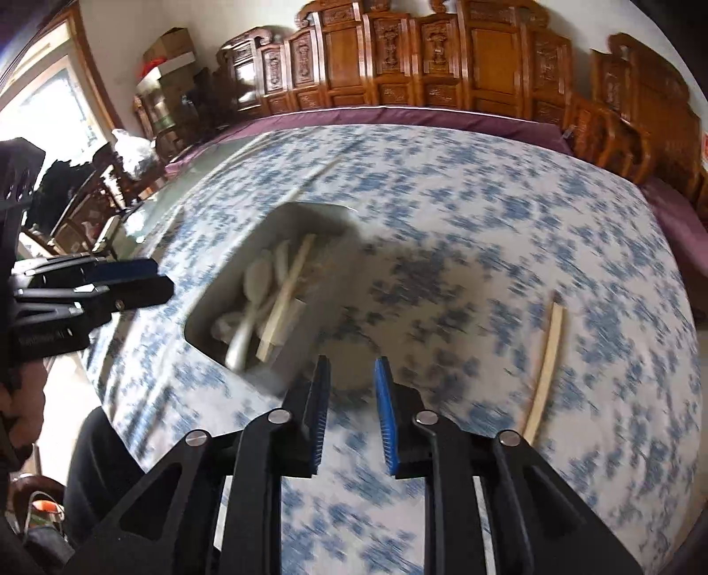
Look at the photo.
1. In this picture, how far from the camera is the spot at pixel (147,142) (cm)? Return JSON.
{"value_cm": 124.0}
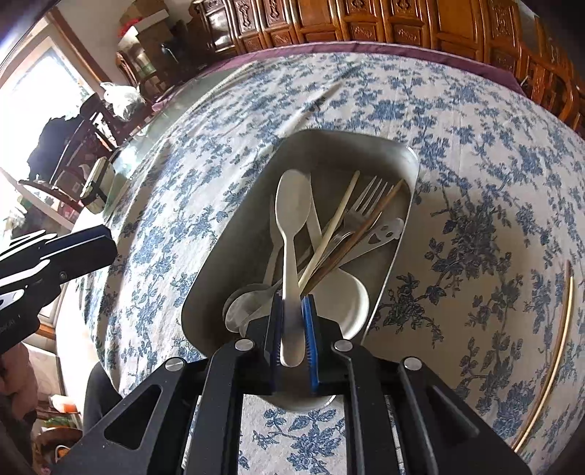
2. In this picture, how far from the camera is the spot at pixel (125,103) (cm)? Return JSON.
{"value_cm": 110.4}
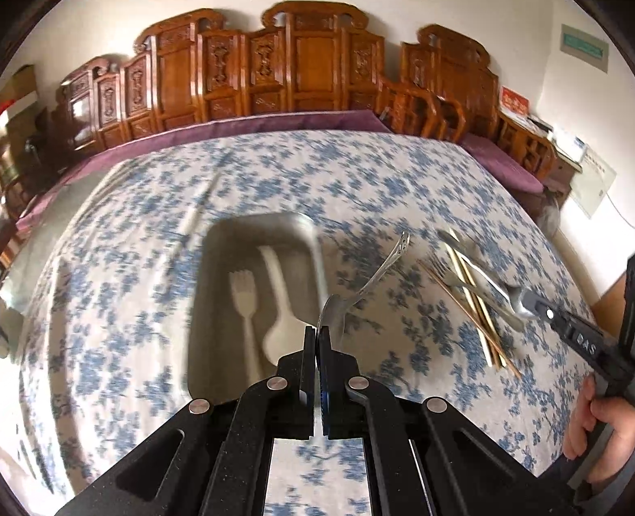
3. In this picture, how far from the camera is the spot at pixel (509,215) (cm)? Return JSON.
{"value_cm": 42.5}
